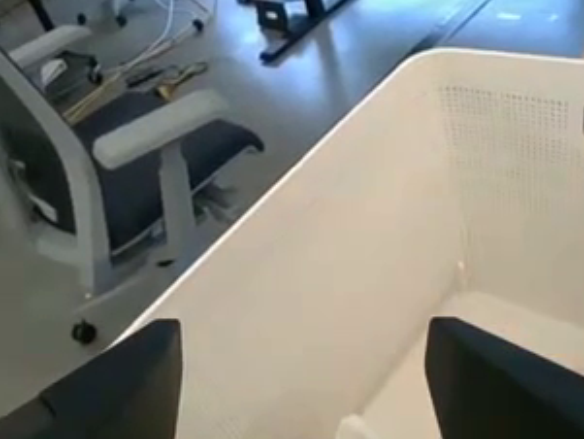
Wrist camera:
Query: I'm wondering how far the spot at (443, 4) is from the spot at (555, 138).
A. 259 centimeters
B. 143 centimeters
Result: A
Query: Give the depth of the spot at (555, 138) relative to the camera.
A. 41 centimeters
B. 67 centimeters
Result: A
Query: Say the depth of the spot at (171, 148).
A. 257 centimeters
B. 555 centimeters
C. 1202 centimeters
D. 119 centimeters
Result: D
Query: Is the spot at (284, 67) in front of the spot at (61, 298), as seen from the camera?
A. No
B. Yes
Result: A
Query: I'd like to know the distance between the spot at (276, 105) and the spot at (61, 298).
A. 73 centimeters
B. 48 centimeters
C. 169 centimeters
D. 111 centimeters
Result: D
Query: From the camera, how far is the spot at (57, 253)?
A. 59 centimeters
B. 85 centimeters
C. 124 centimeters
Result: C
